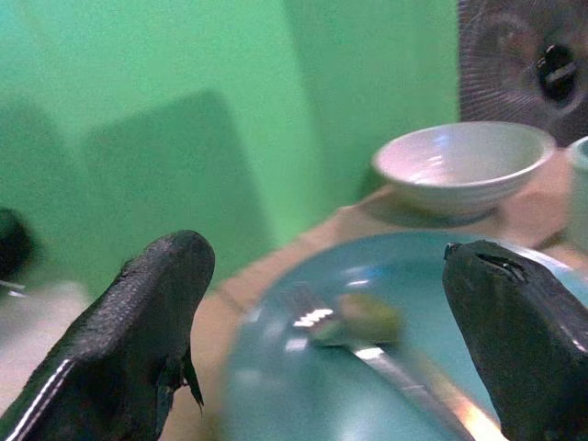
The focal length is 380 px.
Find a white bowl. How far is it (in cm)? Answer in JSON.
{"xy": [452, 170], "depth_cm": 42.5}
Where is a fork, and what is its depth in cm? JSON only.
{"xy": [325, 328], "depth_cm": 26.0}
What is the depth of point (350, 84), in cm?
37.9
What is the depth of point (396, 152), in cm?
42.6
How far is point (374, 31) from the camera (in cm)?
37.6
